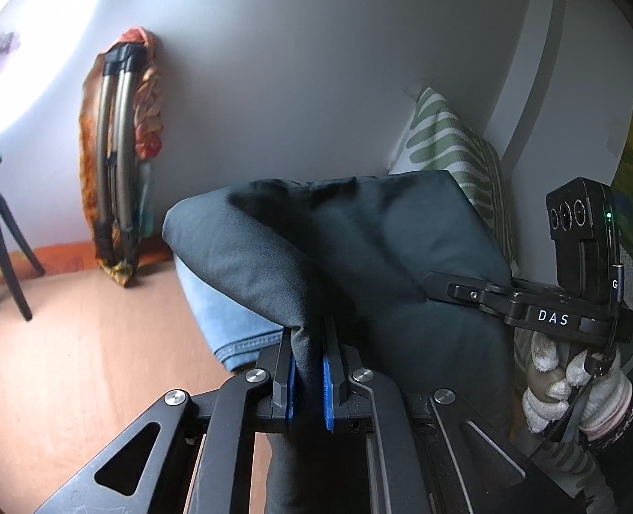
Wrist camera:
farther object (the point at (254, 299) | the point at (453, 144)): the point at (453, 144)
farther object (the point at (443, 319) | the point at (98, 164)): the point at (98, 164)
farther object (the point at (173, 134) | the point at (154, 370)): the point at (173, 134)
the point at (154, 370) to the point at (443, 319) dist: 0.273 m
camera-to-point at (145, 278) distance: 0.306 m
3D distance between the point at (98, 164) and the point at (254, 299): 0.287 m
